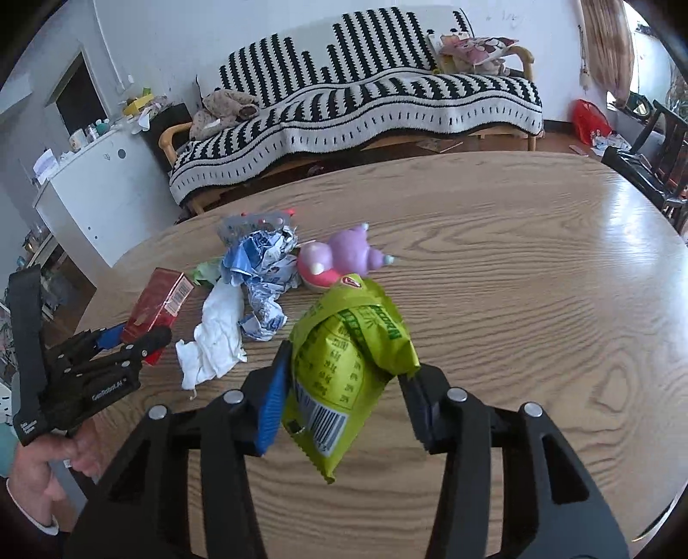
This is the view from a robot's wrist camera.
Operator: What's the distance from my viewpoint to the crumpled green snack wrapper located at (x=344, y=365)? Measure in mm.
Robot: 98 mm from the camera.
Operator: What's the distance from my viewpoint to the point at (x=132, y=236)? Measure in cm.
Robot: It's about 115.7 cm away.
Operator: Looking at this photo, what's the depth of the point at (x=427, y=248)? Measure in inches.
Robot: Roughly 9.8 in.
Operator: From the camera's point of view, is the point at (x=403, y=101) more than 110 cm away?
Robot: No.
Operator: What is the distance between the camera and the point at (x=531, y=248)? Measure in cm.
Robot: Roughly 21.4 cm.
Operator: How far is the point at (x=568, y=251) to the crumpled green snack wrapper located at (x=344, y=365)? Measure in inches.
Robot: Looks like 10.1 in.
